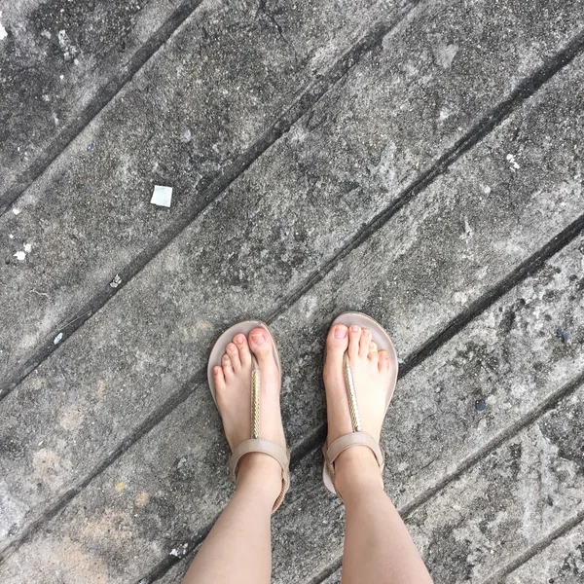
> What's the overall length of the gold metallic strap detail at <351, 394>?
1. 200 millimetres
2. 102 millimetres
2
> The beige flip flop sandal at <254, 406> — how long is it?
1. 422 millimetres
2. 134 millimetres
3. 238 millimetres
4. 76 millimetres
3
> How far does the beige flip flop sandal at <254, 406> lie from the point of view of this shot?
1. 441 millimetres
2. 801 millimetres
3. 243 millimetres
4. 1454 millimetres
2
